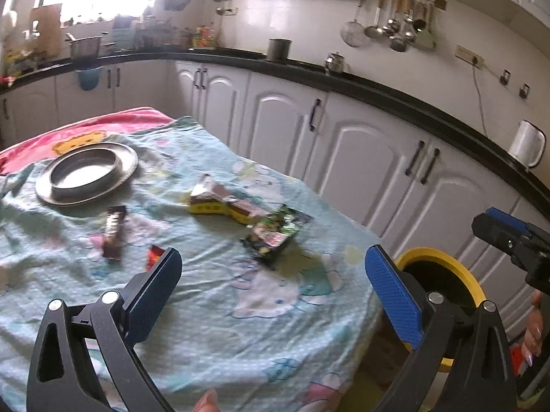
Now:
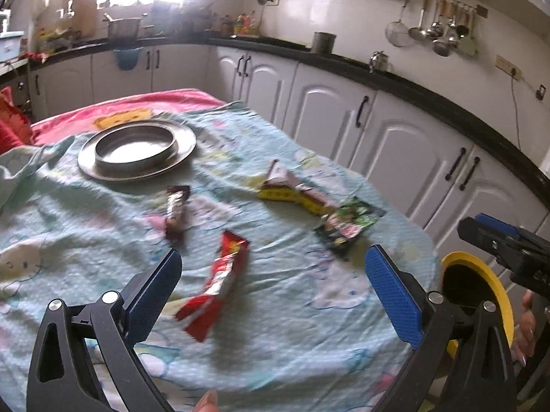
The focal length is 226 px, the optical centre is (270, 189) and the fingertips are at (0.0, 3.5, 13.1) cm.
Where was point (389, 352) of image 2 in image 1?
[318, 361]
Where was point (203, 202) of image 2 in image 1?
[138, 221]
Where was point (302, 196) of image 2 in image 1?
[229, 208]
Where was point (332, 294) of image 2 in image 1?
[256, 304]
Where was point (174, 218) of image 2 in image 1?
[110, 237]
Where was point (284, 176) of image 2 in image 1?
[212, 190]
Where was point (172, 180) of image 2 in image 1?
[114, 201]
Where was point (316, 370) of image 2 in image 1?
[232, 378]
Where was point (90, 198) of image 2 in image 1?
[44, 222]
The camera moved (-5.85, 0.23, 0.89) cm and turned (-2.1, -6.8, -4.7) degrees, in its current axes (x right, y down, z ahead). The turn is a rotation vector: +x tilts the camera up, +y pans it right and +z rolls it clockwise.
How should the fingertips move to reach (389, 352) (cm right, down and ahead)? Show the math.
Same point in image 1: (318, 361)
Lens distortion: too large to triangulate
Estimated depth ≈ 14.2 cm
Right of the camera ≈ 10.7 cm
Down from the camera ≈ 14.6 cm
Offset = (right, down, depth) - fingertips = (10.7, 14.6, 14.2) - (0.0, 3.5, 13.1) = (10.7, 11.1, 1.1) cm
Between the fingers? no
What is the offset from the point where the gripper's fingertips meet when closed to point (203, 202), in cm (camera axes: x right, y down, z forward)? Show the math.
Same point in image 1: (138, 221)
Lens distortion: too large to triangulate
Estimated depth ≈ 25.7 cm
Right of the camera ≈ -7.9 cm
Down from the camera ≈ 1.5 cm
Offset = (right, down, depth) - fingertips = (-7.9, 1.5, 25.7) - (0.0, 3.5, 13.1) = (-7.9, -2.0, 12.6) cm
Between the fingers? no
